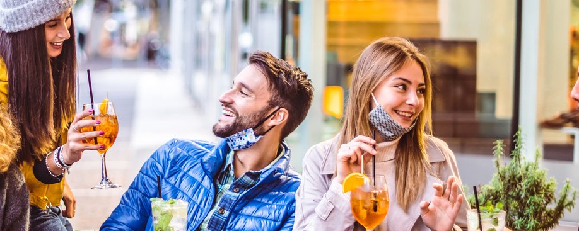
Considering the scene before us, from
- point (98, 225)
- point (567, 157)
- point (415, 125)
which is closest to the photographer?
point (415, 125)

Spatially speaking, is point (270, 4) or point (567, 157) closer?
point (567, 157)

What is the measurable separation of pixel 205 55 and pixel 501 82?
9.07m

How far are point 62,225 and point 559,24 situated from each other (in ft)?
14.1

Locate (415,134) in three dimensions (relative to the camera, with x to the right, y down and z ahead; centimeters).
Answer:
(38, 6, 286)

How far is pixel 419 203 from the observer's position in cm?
275

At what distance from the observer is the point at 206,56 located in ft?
49.6

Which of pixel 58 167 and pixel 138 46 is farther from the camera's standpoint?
pixel 138 46

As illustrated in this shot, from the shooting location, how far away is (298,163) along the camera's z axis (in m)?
7.34

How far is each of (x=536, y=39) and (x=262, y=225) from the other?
4034mm

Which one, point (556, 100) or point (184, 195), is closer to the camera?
point (184, 195)

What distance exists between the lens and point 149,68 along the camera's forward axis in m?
38.7

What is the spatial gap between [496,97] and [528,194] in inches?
117

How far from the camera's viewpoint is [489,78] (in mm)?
7196

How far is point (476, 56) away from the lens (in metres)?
7.38

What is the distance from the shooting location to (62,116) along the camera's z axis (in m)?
3.25

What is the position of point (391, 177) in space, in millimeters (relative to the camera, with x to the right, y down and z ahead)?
(301, 182, 2807)

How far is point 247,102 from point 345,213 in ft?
2.03

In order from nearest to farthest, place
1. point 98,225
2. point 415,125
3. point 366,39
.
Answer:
point 415,125
point 98,225
point 366,39

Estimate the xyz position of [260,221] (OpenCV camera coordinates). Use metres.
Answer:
(-0.09, 0.34, 2.99)

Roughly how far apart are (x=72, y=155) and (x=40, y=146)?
0.76 feet

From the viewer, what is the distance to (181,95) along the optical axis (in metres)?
20.7

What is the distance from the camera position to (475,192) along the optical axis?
7.43 ft
